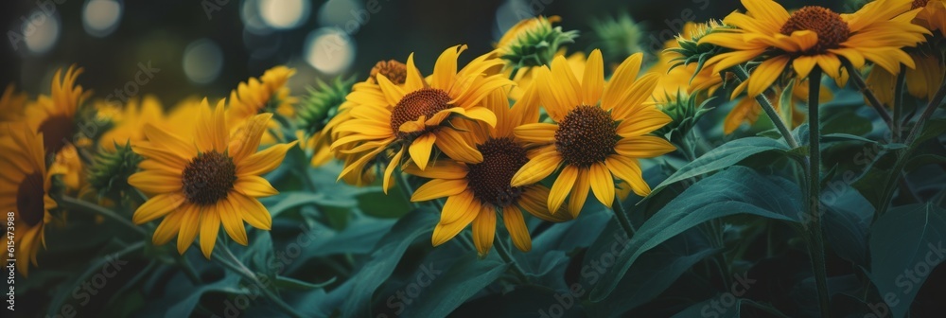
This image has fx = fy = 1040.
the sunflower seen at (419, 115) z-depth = 62 cm
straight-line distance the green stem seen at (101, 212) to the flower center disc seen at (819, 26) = 50 cm
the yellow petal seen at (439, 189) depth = 62 cm
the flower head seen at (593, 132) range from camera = 60 cm
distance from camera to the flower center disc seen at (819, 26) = 55 cm
